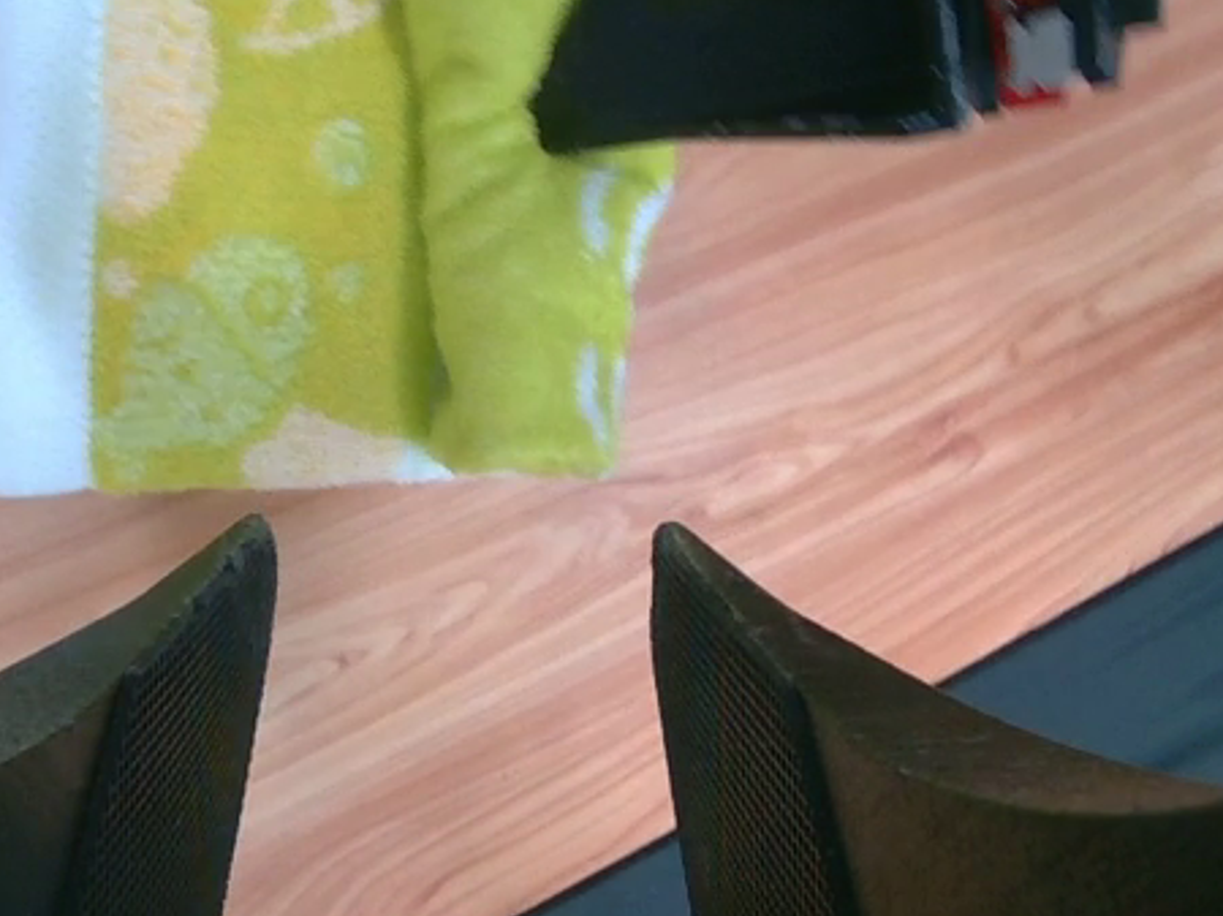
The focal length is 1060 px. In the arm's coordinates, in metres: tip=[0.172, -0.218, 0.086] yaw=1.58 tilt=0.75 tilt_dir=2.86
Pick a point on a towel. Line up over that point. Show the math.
Towel: pixel (262, 240)
Spot straight below the gripper: (383, 471)
Gap right in the image ≈ -0.022 m
Gap up in the image ≈ 0.044 m
Image right, in the arm's axes = (cos(yaw), sin(yaw)) = (cos(1.58), sin(1.58)) = (-0.009, 1.000)
Image up, in the arm's axes = (-sin(yaw), cos(yaw)) = (-1.000, -0.009)
Move = gap right × image right + gap up × image up = -0.022 × (-0.009, 1.000) + 0.044 × (-1.000, -0.009) = (-0.044, -0.022) m
Goal = tip + move = (0.172, -0.218) + (-0.044, -0.022) = (0.128, -0.240) m
Distance to move = √((-0.044)² + (-0.022)²) = 0.049 m
Lined up to begin with (within 0.02 m)? 0.049 ≥ 0.02, so no
